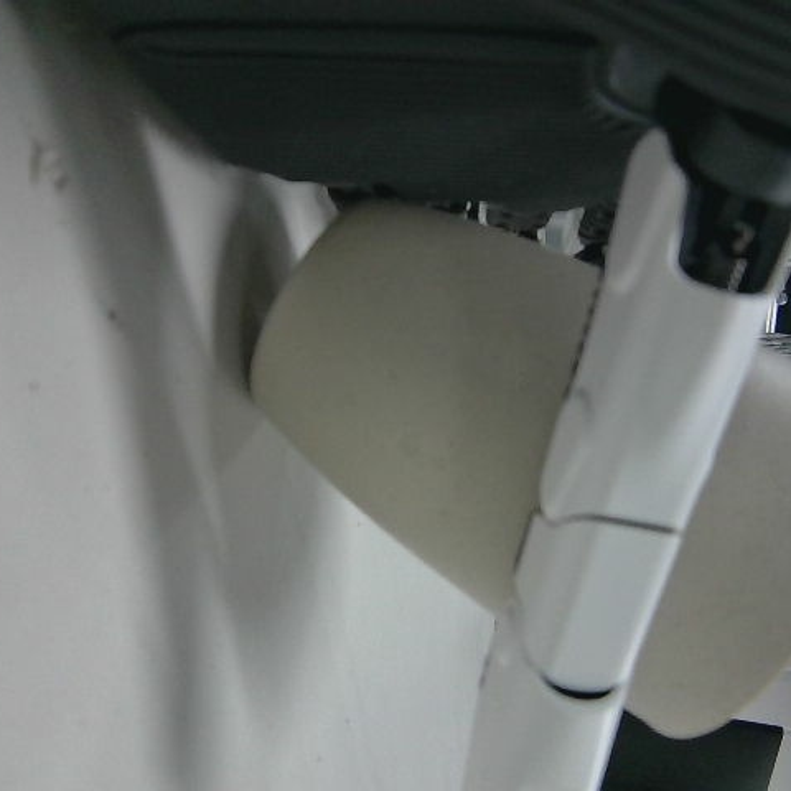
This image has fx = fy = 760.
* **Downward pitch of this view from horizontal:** 12°
